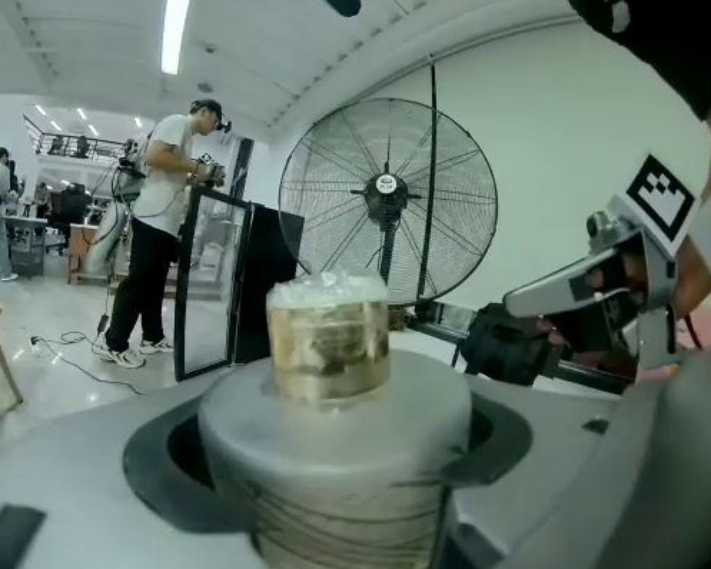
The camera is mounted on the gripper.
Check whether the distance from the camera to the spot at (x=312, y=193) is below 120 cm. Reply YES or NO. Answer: YES
